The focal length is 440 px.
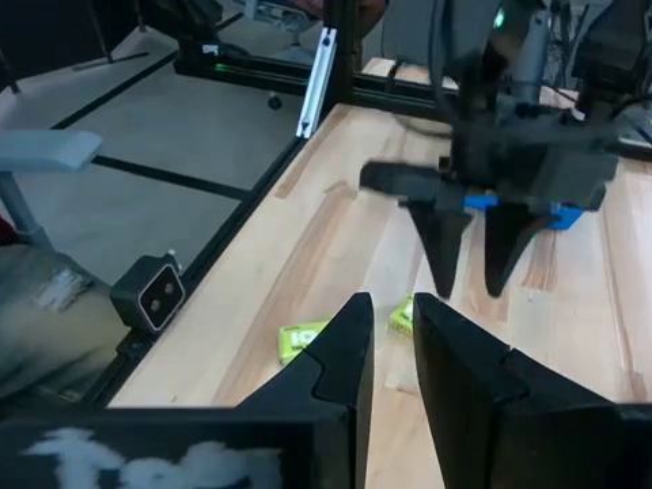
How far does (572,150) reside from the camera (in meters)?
0.252

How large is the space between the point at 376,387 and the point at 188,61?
61.0cm

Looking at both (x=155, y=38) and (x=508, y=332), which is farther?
(x=155, y=38)

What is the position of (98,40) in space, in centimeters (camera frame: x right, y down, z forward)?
(-130.9, -118.4, 263.7)

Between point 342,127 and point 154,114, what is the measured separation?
6.429ft

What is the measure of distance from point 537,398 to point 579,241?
0.462 m

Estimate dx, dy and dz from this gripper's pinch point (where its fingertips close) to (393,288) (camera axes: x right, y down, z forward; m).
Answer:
(0.044, 0.023, 0.301)

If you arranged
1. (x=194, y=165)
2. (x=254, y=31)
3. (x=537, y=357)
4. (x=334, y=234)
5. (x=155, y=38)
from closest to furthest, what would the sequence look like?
(x=537, y=357), (x=334, y=234), (x=194, y=165), (x=254, y=31), (x=155, y=38)

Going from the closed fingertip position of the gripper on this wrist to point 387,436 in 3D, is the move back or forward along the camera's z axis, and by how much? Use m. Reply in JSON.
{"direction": "forward", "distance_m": 0.204}

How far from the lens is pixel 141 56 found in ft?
9.072

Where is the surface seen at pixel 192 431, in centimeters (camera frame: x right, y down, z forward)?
(-1.0, 1.4, 3.5)

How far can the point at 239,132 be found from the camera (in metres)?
2.154

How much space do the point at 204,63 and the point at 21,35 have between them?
2290 millimetres

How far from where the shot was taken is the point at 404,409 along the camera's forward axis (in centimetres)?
32.6

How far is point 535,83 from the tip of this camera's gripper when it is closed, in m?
0.220

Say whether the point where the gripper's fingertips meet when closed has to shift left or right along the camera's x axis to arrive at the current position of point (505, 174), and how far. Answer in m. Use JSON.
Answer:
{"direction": "right", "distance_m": 0.093}

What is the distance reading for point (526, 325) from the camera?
14.83 inches

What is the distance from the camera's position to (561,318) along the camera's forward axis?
38.1cm

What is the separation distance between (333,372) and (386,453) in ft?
0.891

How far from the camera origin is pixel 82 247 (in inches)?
64.57

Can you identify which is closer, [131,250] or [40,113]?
[131,250]

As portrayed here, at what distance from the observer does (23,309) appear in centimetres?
58.5

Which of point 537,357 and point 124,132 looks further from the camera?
point 124,132

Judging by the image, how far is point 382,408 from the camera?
1.072 ft

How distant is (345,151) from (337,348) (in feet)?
1.695

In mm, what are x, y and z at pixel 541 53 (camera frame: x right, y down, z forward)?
(131, -116, 256)

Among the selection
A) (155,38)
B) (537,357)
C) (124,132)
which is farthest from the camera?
(155,38)
